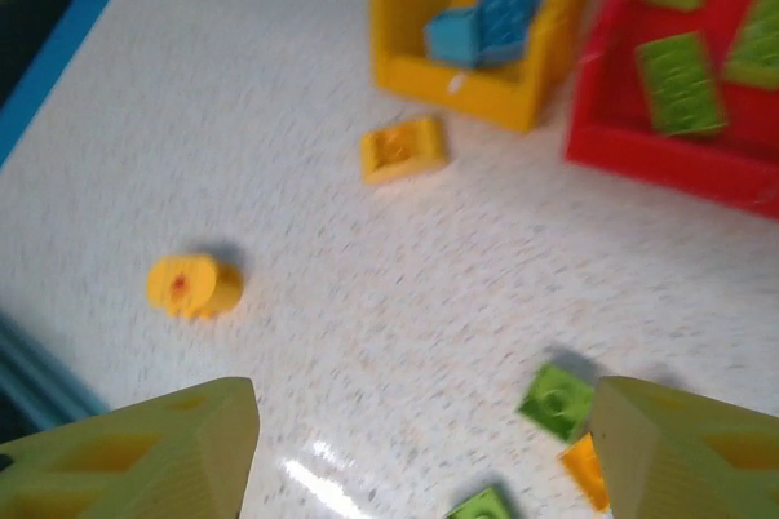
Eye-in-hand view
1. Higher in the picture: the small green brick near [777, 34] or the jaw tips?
In the picture, the small green brick near [777, 34] appears higher than the jaw tips.
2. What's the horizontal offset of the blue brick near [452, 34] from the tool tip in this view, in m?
Maybe 0.023 m to the right.
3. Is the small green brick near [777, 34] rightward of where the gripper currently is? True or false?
true
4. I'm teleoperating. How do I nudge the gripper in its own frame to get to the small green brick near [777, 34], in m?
You'd move 0.203 m to the right, 0.038 m up and 0.233 m forward.
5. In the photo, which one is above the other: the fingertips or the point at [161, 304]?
The point at [161, 304] appears above the fingertips in the photo.
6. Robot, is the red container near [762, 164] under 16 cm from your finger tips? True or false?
false
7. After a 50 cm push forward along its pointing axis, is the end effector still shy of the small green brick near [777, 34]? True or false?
false
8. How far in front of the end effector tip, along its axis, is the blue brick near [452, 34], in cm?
Still 29.3 cm.
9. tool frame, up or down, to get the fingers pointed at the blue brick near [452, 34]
For pointing at the blue brick near [452, 34], the required vertical shift in the gripper's frame is up.
